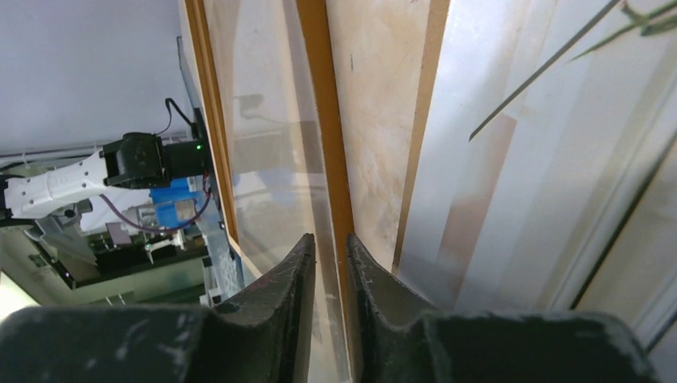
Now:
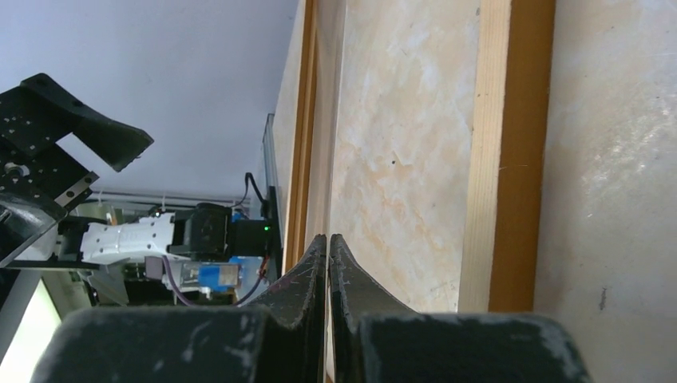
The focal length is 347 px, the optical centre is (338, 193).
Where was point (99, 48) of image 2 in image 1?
out of view
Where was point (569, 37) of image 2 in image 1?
out of view
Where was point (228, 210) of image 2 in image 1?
[157, 137]
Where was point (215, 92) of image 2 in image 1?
[110, 22]
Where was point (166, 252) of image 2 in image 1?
[105, 186]
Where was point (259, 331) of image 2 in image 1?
on the gripper
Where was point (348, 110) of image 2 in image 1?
[224, 2]
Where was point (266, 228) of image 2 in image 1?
[198, 147]
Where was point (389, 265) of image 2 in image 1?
[271, 122]
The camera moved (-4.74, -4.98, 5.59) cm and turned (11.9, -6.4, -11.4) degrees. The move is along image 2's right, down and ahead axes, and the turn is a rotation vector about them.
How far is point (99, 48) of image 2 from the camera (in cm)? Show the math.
Match in image 1: out of view, so can't triangulate
Estimated depth ~ 60.2 cm
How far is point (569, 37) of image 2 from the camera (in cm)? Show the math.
Match in image 1: out of view, so can't triangulate
Estimated depth ~ 11.4 cm
